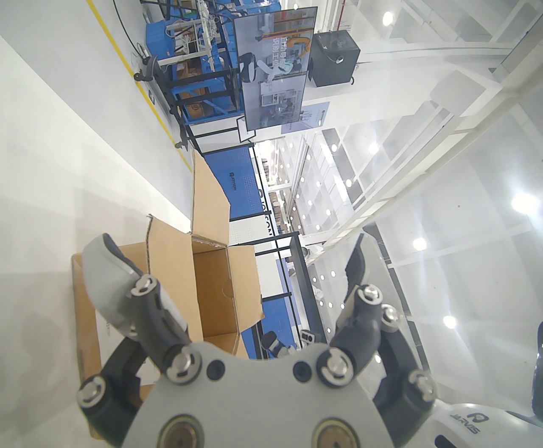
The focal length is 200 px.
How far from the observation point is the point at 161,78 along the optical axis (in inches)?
83.89

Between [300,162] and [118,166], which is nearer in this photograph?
[118,166]

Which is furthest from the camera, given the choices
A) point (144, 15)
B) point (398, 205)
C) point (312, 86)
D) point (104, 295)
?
point (398, 205)

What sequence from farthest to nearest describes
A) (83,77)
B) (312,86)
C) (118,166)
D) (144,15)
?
(312,86)
(144,15)
(83,77)
(118,166)

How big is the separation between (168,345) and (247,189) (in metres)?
3.109

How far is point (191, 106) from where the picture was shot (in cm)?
288.0

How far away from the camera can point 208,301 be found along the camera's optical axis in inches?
19.41

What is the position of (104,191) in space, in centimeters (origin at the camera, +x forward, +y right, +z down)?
(33.5, -26.4, -6.1)

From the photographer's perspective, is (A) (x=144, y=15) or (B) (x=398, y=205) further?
(B) (x=398, y=205)

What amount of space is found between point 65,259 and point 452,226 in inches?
214.85

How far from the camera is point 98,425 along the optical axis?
2.31 inches

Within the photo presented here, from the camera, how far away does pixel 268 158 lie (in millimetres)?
6914

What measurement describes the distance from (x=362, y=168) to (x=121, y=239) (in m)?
5.960

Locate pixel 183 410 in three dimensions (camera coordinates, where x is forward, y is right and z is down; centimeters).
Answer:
(5.3, -2.1, 5.0)

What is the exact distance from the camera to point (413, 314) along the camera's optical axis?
4.881 meters

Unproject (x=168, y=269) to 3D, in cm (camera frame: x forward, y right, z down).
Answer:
(23.7, -10.7, 4.9)

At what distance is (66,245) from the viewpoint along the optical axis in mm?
246

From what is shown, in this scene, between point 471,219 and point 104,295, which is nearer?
point 104,295

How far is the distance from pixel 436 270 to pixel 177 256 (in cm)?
564.8

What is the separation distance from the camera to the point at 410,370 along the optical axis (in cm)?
6.8

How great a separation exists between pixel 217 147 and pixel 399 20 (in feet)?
14.141

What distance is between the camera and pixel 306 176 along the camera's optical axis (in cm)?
688.7

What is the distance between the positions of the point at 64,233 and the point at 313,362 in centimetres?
32.7
